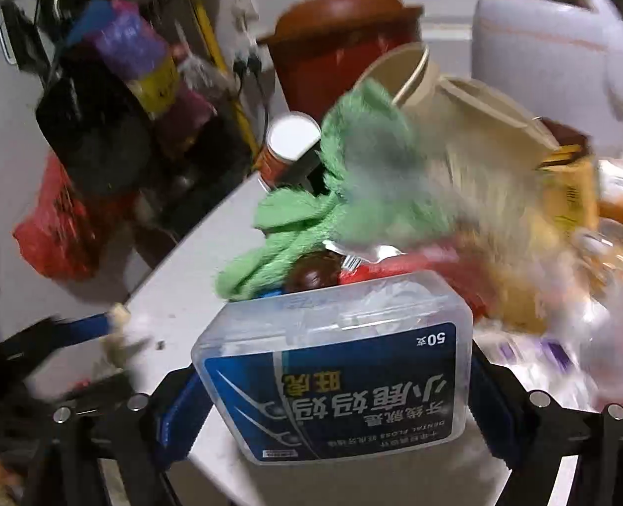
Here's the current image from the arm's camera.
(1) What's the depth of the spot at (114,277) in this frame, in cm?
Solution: Depth: 114.0 cm.
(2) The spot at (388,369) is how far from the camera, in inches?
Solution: It's roughly 3.0 in from the lens.
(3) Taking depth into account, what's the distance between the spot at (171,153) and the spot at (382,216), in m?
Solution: About 0.511 m, straight-line.
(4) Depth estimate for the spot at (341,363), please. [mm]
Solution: Its depth is about 77 mm.
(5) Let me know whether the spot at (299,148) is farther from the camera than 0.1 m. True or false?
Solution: True
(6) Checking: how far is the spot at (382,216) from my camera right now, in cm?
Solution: Depth: 18.6 cm.
